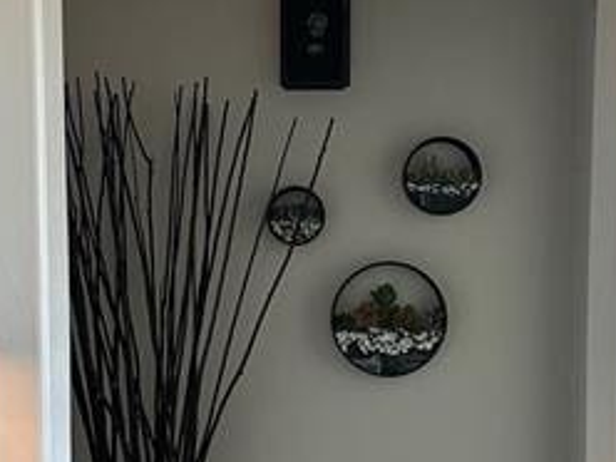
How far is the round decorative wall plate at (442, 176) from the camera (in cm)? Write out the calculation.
Edges: (399, 176), (484, 176)
True span: about 21.4 cm
Apparent span = 484 - 399 = 85 px
Focal length: about 1350 px
Distance = focal length * true span / apparent span = 1350 * 21.4 / 85 = 339.9 cm
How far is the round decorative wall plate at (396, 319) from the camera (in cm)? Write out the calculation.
Edges: (329, 319), (449, 319)
True span: about 30.6 cm
Apparent span = 449 - 329 = 120 px
Distance = focal length * true span / apparent span = 1350 * 30.6 / 120 = 344.2 cm
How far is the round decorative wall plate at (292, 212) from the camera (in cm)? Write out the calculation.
Edges: (295, 184), (295, 249)
True span: about 16.3 cm
Apparent span = 249 - 184 = 65 px
Distance = focal length * true span / apparent span = 1350 * 16.3 / 65 = 338.5 cm
